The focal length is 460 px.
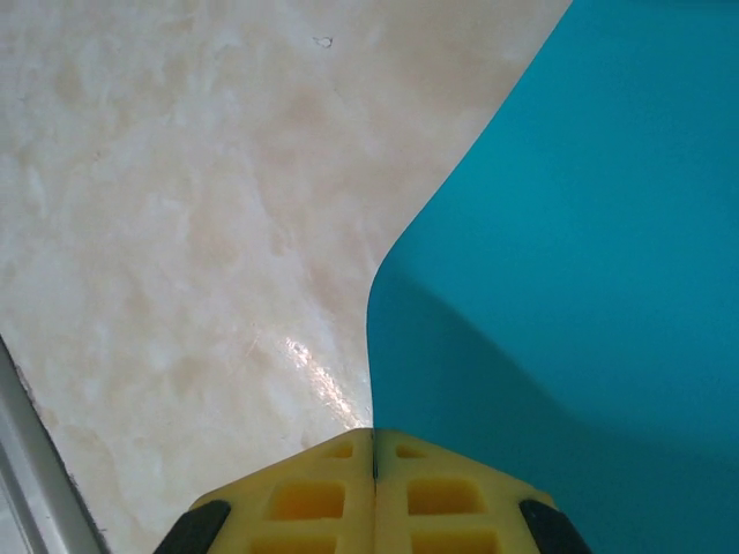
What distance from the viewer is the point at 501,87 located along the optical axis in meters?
0.117

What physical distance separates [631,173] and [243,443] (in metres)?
0.125

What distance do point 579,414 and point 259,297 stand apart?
0.305ft

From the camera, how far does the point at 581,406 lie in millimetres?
95

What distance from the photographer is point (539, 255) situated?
4.06 inches

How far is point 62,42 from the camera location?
0.203 meters

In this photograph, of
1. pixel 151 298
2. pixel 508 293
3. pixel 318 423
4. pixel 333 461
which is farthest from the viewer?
pixel 151 298

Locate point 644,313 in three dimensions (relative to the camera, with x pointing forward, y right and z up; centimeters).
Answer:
(9.2, 5.6, -0.6)

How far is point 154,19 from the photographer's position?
17.9cm

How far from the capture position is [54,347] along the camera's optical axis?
6.99 inches

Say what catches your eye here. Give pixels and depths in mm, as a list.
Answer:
- sheet [577,289]: 99 mm

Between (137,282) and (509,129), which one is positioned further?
(137,282)

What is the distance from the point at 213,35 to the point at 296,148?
0.205ft

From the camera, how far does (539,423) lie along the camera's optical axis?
0.323 feet

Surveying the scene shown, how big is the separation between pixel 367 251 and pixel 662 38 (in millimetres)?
83

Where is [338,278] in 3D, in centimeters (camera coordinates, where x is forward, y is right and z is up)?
(12.9, -0.9, 0.1)

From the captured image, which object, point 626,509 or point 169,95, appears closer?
point 626,509

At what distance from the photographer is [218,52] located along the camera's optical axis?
0.528ft
